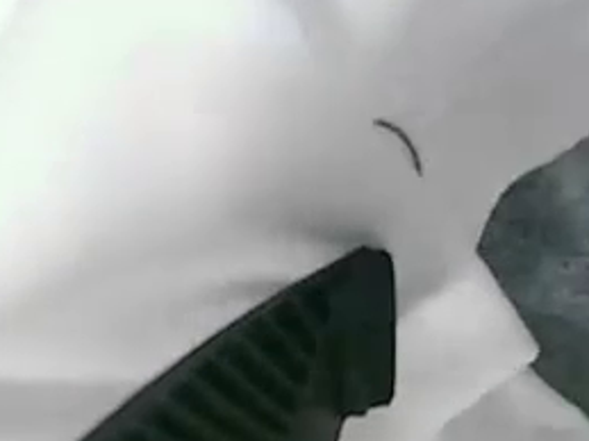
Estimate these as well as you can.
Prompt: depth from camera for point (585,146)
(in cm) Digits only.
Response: 12.6

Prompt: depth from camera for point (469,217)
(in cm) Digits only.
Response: 12.6

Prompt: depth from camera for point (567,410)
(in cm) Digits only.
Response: 14.6

